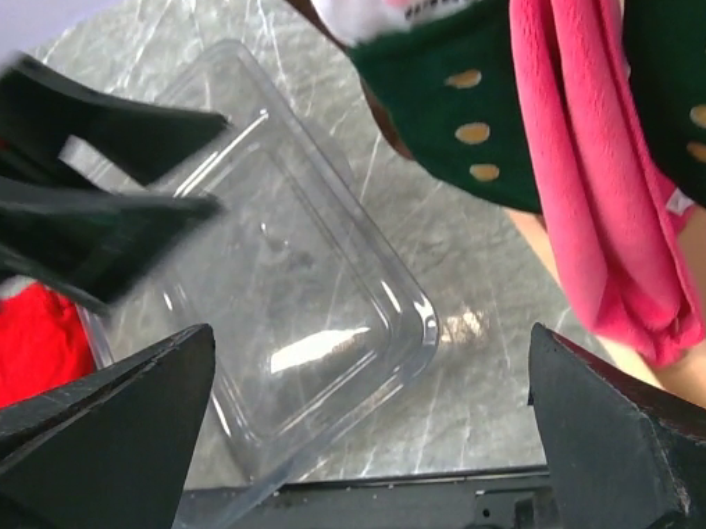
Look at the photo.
Q1. Let me check the distance from pixel column 462, row 354 to pixel column 291, row 413.
A: 39.9 centimetres B: 18.4 centimetres C: 8.5 centimetres
A1. B: 18.4 centimetres

Q2. Distance from pixel column 43, row 296 to pixel column 505, row 314?
A: 33.8 centimetres B: 55.6 centimetres C: 91.4 centimetres
A2. B: 55.6 centimetres

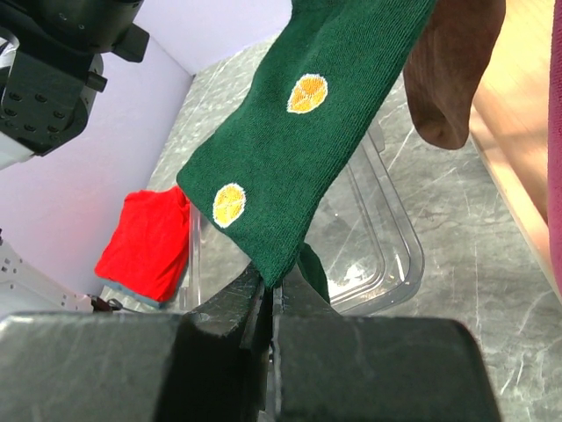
Q3. Let me check the distance from pixel column 311, row 167 to pixel column 389, row 219.
A: 76.4 centimetres B: 36.8 centimetres
A3. B: 36.8 centimetres

Q4. Distance from pixel column 207, row 234 to pixel column 275, row 113?
A: 26.9 centimetres B: 56.9 centimetres C: 39.1 centimetres
A4. B: 56.9 centimetres

